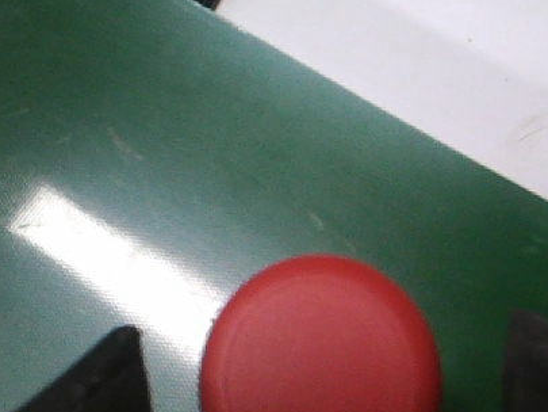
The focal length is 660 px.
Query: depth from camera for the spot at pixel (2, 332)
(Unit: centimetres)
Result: I'd estimate 18.5 centimetres.
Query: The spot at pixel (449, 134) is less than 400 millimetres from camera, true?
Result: yep
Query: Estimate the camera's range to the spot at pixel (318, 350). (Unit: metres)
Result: It's roughly 0.111 metres from the lens.
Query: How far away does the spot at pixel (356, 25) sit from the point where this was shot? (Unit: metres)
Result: The camera is 0.285 metres from the spot at pixel (356, 25).
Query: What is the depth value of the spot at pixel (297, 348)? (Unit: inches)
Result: The depth is 4.4 inches.
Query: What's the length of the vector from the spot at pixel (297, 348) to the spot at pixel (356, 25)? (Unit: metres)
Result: Around 0.203 metres.
